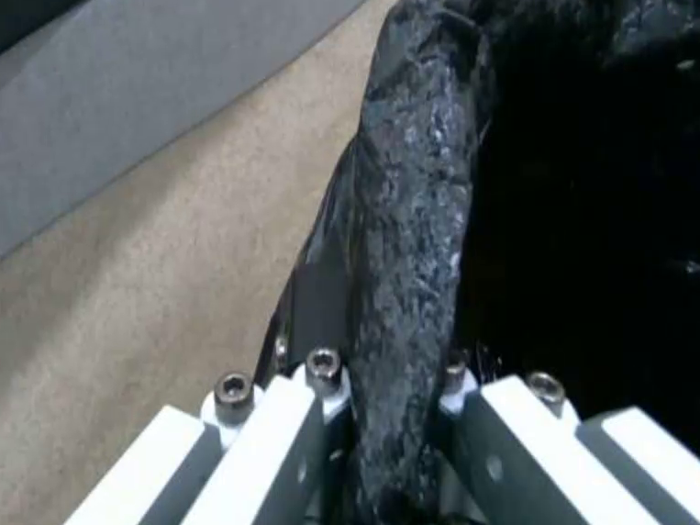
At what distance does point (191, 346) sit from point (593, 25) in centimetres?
40.1

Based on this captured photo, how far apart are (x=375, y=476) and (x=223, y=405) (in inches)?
1.30

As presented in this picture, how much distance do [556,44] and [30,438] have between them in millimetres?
455

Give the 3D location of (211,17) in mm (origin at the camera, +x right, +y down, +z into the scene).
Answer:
(-163, -216, 511)

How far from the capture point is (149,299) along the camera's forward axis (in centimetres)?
46.0

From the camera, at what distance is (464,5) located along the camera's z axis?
0.127m

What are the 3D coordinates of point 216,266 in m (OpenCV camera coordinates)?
(-0.150, 0.003, 0.494)

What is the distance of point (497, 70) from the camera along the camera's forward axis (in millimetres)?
140

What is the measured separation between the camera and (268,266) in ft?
1.663

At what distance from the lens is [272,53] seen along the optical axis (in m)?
0.630

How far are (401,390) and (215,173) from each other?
0.504 m

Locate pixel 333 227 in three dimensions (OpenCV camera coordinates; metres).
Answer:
(-0.005, -0.008, 0.132)

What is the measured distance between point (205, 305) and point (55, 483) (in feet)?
0.593

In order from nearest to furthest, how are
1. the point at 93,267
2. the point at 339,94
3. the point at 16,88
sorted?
the point at 16,88
the point at 93,267
the point at 339,94

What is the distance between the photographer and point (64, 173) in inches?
17.81

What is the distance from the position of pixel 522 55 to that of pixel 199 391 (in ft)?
1.234

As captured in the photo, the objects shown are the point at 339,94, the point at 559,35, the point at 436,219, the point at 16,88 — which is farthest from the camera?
the point at 339,94

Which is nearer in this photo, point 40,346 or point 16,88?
point 16,88

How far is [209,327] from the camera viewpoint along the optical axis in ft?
1.509

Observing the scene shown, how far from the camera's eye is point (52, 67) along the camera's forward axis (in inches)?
15.18

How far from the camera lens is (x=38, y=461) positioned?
37.2 cm

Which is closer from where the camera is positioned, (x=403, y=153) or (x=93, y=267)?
(x=403, y=153)

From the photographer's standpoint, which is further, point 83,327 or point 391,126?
point 83,327
